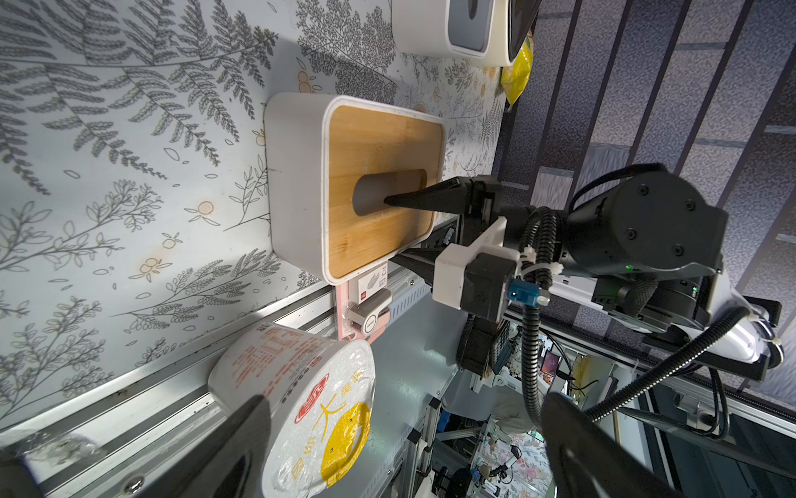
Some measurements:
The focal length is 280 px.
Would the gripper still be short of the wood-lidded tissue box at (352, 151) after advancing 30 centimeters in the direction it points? no
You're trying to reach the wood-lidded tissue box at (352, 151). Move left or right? left
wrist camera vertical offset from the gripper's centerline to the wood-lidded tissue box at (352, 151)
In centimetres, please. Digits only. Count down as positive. -5.7
